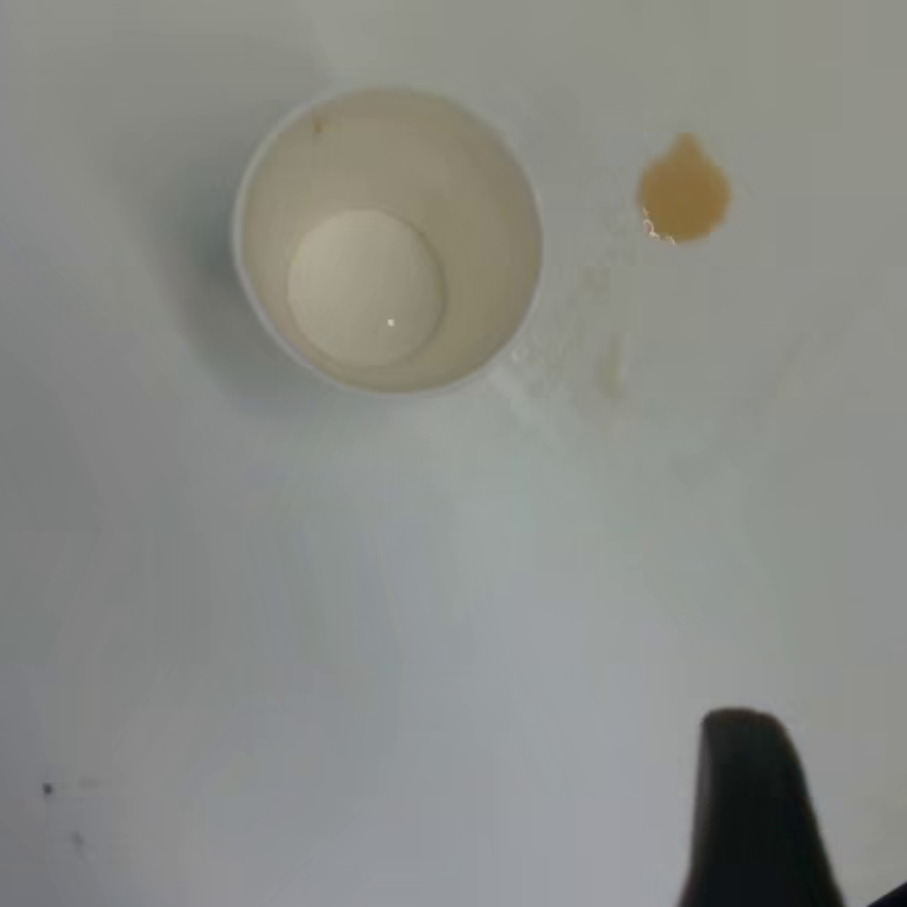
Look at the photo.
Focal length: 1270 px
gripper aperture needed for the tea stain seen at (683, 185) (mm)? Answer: 40mm
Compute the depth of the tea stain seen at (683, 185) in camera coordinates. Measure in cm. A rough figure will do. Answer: 51cm
